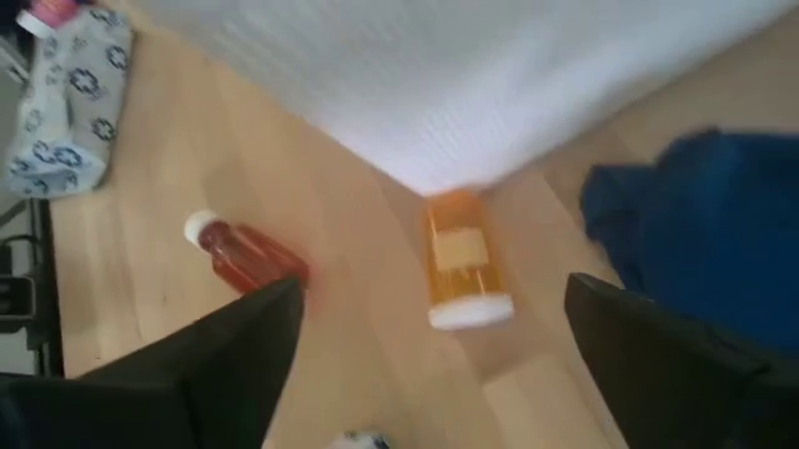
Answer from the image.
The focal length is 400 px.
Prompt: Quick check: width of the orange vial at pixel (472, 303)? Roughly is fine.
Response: I'd put it at 4 centimeters.

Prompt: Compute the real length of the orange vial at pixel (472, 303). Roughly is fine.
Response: 8 centimeters end to end.

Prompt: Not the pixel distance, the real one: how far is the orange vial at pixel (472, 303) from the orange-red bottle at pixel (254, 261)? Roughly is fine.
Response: Looks like 15 centimeters.

